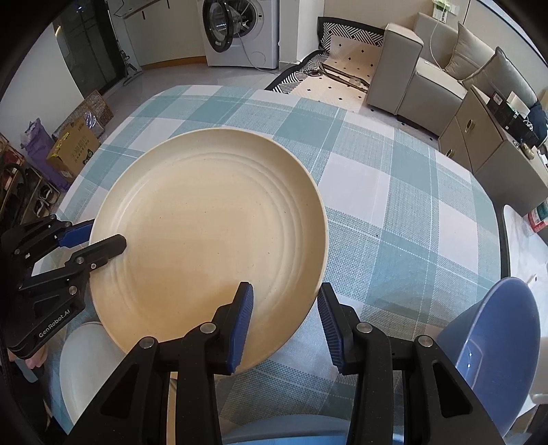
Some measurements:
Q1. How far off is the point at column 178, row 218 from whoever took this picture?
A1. about 6.4 in

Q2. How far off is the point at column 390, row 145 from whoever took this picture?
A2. about 9.3 in

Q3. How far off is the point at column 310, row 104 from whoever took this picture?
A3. about 10.5 in

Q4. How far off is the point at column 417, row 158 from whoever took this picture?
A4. about 9.1 in

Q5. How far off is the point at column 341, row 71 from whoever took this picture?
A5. about 45.4 in

